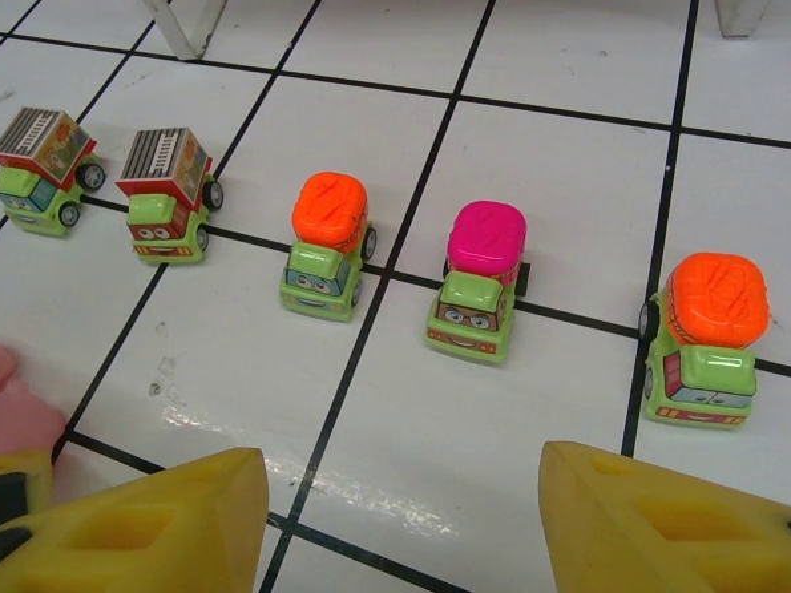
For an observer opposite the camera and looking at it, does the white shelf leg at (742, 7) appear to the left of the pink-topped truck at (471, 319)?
yes
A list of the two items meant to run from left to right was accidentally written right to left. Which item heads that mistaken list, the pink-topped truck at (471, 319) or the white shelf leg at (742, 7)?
the white shelf leg
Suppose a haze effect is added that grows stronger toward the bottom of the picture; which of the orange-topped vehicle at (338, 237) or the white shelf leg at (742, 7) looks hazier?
the orange-topped vehicle
